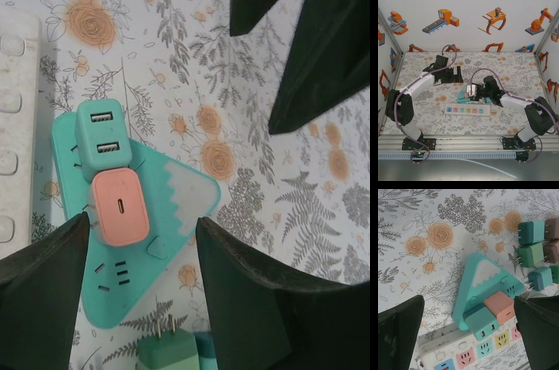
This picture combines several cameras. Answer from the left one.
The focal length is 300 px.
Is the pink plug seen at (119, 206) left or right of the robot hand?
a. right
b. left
b
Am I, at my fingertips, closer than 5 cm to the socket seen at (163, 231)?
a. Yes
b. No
b
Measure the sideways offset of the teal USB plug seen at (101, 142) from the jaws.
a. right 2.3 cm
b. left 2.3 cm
b
